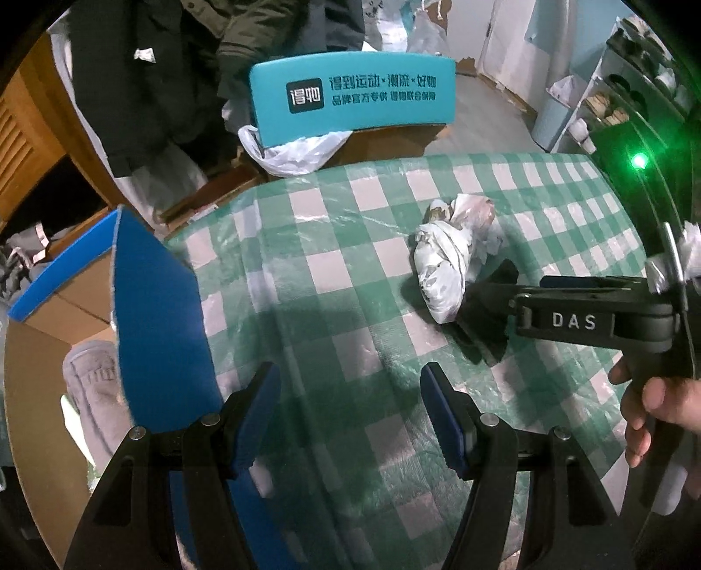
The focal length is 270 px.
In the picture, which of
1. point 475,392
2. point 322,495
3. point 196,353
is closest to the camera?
point 322,495

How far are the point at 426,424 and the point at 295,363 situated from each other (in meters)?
0.106

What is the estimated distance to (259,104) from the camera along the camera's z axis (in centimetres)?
29.2

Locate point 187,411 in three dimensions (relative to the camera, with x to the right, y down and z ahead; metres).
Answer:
(-0.092, 0.066, 0.123)

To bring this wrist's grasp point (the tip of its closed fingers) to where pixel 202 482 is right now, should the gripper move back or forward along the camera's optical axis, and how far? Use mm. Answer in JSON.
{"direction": "back", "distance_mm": 84}

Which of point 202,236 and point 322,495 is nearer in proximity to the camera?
point 322,495

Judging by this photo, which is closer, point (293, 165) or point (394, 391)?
point (394, 391)

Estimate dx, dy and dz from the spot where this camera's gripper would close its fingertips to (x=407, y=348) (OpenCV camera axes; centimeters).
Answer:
(4.5, 0.6, 7.0)

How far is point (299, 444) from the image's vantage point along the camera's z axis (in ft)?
0.530

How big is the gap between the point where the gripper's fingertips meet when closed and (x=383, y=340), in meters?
0.075

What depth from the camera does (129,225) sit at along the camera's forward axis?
0.120m

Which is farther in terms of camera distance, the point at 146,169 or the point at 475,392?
the point at 146,169

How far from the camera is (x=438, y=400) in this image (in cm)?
9.0

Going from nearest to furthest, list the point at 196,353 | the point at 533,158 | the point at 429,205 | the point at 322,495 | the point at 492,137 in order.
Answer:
the point at 322,495
the point at 196,353
the point at 429,205
the point at 533,158
the point at 492,137

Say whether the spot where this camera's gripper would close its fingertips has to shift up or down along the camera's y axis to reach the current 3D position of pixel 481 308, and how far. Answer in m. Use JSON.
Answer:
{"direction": "up", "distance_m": 0.025}

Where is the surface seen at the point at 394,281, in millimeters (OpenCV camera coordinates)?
(38, -11, 221)

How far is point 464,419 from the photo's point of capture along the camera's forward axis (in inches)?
2.91

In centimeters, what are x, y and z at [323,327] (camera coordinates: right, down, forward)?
(-1.9, 2.4, 19.6)

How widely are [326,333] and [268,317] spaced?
0.145ft

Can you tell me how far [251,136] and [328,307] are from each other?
0.317 m

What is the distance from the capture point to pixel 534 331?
0.335 ft

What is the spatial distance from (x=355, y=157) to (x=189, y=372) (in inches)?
16.81

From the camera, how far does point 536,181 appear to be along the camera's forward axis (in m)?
0.274

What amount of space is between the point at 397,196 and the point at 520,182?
0.180 metres

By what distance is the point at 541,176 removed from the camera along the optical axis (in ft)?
0.907

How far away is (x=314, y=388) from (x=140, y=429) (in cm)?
12.4

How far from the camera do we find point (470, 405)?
81 millimetres
